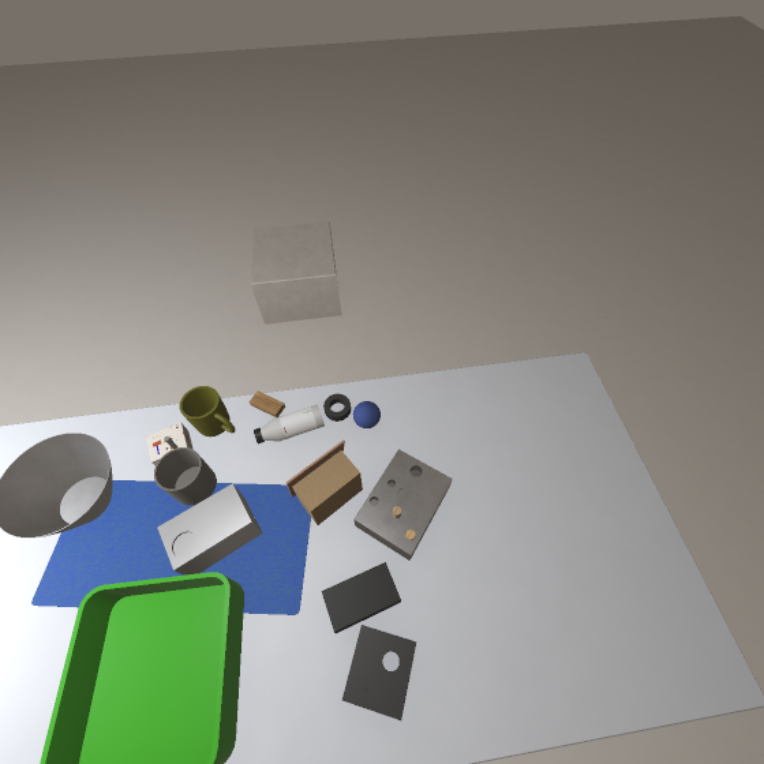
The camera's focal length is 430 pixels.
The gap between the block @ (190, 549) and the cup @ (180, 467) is 3.4 cm.
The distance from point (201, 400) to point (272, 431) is 17.1 cm.
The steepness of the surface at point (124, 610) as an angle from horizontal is 0°.
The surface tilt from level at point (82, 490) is 0°.
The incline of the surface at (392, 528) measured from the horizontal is 0°.
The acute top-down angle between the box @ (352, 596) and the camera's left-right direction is 23°.
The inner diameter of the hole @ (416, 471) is 2.3 cm.
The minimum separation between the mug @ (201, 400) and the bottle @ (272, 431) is 3.5 cm.
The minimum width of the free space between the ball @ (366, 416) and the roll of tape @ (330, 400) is 1.4 cm.
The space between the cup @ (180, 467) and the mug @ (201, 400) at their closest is 5.9 cm.
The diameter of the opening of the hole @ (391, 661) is 2.6 cm.
